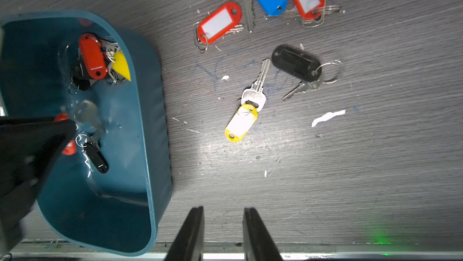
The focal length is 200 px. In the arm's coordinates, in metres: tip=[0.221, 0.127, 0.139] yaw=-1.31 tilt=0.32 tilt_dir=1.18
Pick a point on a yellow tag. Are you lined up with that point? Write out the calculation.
Yellow tag: at (246, 116)
Spot straight below the gripper: (260, 121)
Gap right in the picture ≈ -0.016 m
Gap up in the picture ≈ 0.005 m
Picture right, in the arm's axes = (cos(yaw), sin(yaw)) = (cos(-1.31), sin(-1.31)) = (0.258, -0.966)
Picture up, in the arm's axes = (-sin(yaw), cos(yaw)) = (0.966, 0.258)
Move = gap right × picture right + gap up × picture up = -0.016 × (0.258, -0.966) + 0.005 × (0.966, 0.258) = (0.001, 0.017) m
Target = tip + move = (0.221, 0.127) + (0.001, 0.017) = (0.222, 0.144) m
Length of the move = √(0.001² + 0.017²) = 0.017 m
Lined up (within 0.02 m)? 0.017 < 0.02, so yes
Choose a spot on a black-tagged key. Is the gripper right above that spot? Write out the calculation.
Black-tagged key: at (290, 59)
Spot straight below the gripper: (260, 121)
Gap right in the picture ≈ 0.026 m
Gap up in the picture ≈ 0.063 m
Picture right, in the arm's axes = (cos(yaw), sin(yaw)) = (cos(-1.31), sin(-1.31)) = (0.258, -0.966)
Picture up, in the arm's axes = (-sin(yaw), cos(yaw)) = (0.966, 0.258)
Move = gap right × picture right + gap up × picture up = 0.026 × (0.258, -0.966) + 0.063 × (0.966, 0.258) = (0.068, -0.009) m
Target = tip + move = (0.221, 0.127) + (0.068, -0.009) = (0.289, 0.118) m
Length of the move = √(0.068² + (-0.009)²) = 0.069 m
Lined up (within 0.02 m)? 0.069 ≥ 0.02, so no
